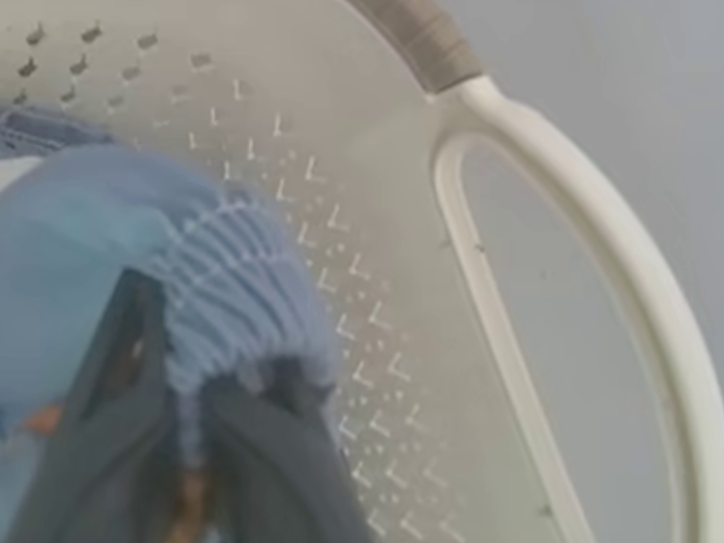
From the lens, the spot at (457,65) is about 18.3 centimetres away.
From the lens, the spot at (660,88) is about 40.3 centimetres away.
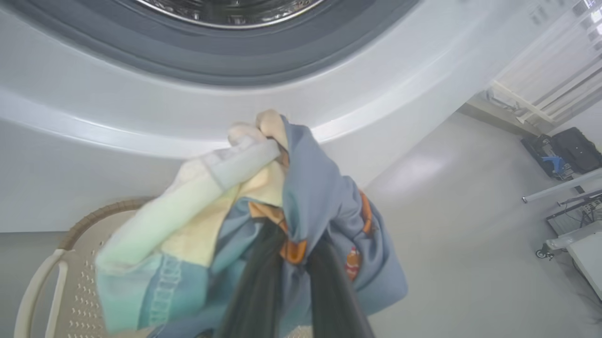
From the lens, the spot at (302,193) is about 7.8 centimetres away.
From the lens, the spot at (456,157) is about 110.3 centimetres away.
